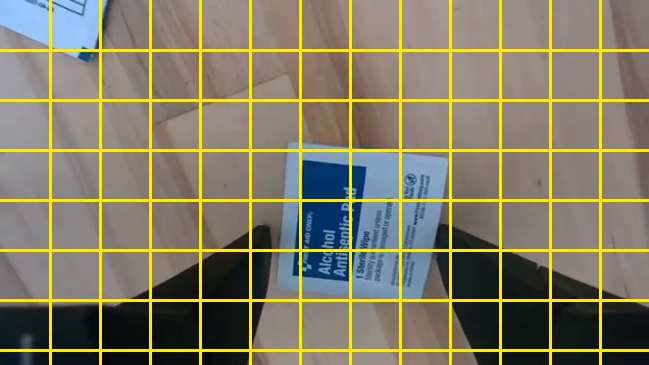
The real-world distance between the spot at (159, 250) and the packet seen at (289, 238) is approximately 42 mm.
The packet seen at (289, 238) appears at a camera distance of 105 mm.
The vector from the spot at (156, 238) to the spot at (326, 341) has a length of 66 mm.
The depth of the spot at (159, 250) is 105 mm.
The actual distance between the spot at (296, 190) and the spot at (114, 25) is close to 68 mm.
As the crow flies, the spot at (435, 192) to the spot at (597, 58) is 59 mm.
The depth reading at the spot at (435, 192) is 102 mm.
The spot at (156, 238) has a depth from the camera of 104 mm.
